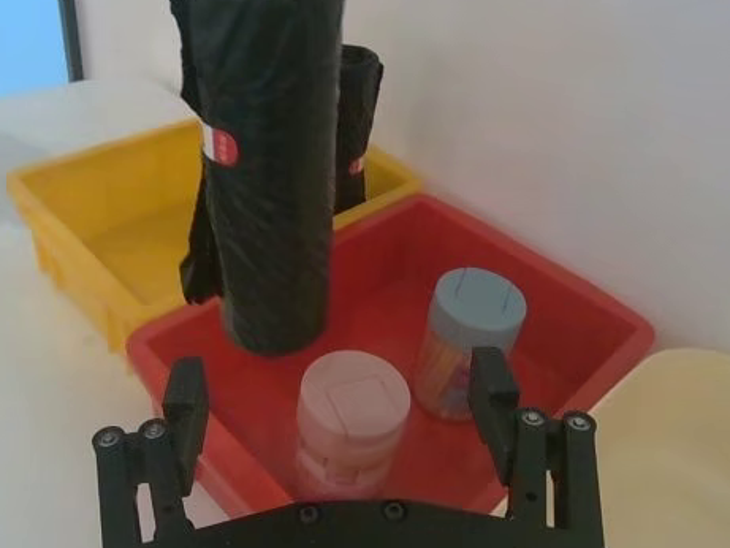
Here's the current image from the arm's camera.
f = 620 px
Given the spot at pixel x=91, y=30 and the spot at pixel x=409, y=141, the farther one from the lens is the spot at pixel x=91, y=30.
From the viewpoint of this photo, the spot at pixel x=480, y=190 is 44 cm away.
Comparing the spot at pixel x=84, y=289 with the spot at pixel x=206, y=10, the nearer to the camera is the spot at pixel x=206, y=10.
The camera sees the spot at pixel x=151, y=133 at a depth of 46 cm.
